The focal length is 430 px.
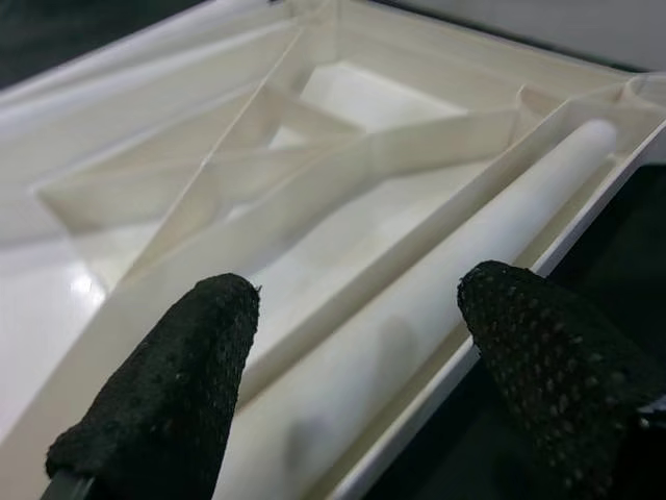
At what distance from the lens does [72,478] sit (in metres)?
0.051

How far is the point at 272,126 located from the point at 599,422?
0.264m

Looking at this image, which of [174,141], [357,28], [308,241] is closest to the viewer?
[308,241]

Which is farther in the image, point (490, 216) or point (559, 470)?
point (490, 216)

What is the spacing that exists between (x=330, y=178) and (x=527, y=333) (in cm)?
17.4

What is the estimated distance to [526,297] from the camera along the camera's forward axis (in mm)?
78

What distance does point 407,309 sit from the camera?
0.150 m

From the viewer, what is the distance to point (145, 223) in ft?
0.776

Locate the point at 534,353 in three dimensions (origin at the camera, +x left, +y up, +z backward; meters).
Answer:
(-0.034, -0.018, -0.074)

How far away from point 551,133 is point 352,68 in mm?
184

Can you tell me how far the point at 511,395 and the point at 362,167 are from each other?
18.3 centimetres

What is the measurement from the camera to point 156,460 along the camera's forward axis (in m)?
0.056

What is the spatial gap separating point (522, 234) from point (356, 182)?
0.328 feet

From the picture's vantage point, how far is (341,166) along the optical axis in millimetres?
240

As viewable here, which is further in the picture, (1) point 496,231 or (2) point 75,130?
(2) point 75,130

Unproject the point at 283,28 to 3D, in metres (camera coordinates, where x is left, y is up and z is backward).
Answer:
(0.047, 0.187, -0.360)

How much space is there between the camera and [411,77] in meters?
0.336

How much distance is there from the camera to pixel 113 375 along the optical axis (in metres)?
0.063

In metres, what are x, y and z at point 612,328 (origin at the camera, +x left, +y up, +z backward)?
(-0.044, -0.013, -0.068)

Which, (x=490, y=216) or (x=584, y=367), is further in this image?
(x=490, y=216)

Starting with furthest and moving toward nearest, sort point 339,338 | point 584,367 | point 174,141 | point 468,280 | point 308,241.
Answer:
point 174,141, point 308,241, point 339,338, point 468,280, point 584,367

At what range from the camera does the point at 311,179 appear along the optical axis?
0.232 meters

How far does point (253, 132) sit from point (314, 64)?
11.8 centimetres
